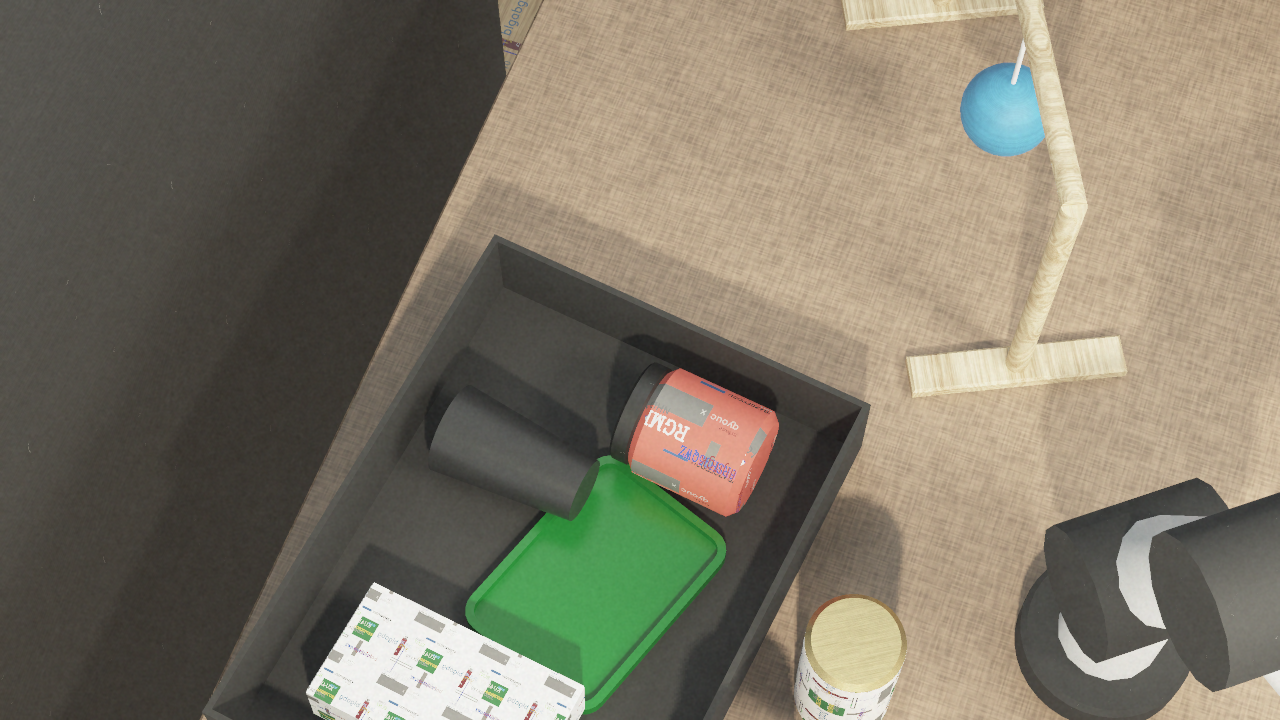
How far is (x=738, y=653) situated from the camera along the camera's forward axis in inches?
55.84

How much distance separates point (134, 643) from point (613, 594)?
2.202 feet

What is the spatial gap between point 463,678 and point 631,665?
0.122 m

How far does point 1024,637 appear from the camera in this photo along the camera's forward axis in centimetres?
146.6

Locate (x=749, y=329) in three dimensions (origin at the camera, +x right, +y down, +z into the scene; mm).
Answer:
(82, -23, 1604)

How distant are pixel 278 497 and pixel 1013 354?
3.240 ft

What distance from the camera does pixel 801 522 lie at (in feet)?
5.035

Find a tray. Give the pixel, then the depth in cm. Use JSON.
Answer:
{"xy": [599, 582], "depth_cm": 151.3}

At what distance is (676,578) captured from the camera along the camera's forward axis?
1.514m

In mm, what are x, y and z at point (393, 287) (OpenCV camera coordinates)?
(-281, -83, 2435)

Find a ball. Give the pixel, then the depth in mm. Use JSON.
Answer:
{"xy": [1002, 111], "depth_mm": 1496}

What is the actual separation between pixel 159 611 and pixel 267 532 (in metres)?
0.260

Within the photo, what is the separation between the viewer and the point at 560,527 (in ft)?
5.022

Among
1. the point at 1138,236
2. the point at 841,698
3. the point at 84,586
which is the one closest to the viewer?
the point at 841,698

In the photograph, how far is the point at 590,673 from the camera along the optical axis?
1484mm

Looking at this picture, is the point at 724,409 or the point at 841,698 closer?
the point at 841,698

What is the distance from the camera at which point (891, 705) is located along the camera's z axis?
4.855 ft

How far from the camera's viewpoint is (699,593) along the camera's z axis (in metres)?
1.512

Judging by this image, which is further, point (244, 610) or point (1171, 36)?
point (244, 610)
